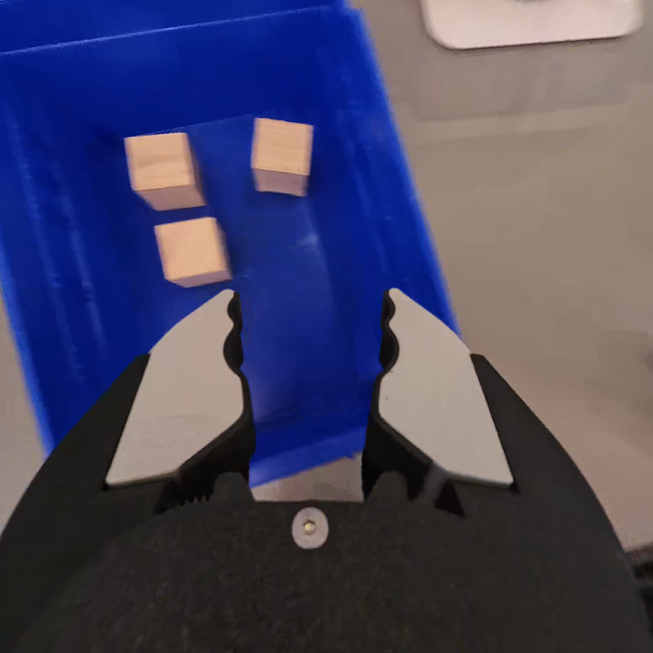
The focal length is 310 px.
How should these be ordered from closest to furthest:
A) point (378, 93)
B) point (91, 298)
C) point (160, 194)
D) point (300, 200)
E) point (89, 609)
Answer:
point (89, 609) < point (378, 93) < point (91, 298) < point (160, 194) < point (300, 200)

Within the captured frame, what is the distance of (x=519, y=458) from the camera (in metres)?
0.07

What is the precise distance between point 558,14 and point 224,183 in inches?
14.42

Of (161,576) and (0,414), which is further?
(0,414)

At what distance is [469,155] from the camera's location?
0.939 feet

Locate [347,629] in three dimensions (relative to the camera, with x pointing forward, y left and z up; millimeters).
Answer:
(41, -2, -39)

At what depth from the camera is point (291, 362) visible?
0.848ft

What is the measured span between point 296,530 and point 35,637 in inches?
1.37

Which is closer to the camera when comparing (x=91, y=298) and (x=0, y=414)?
(x=91, y=298)

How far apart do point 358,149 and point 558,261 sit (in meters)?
0.23

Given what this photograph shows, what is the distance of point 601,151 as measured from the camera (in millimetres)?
307

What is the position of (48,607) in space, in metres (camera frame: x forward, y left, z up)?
(0.043, 0.040, -0.039)

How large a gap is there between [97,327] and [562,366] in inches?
15.00

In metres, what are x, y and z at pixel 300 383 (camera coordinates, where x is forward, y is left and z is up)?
(0.259, 0.024, -0.047)

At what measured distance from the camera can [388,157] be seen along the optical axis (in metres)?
0.18

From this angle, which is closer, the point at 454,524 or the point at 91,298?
the point at 454,524

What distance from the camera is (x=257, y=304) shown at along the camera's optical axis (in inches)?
10.00

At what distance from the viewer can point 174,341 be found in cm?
9.2

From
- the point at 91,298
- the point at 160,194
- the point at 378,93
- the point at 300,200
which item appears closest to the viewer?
the point at 378,93

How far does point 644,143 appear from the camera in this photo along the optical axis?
0.31m

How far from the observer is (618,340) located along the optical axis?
12.05 inches

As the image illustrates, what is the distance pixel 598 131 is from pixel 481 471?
404 mm

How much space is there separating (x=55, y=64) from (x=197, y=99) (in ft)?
0.28
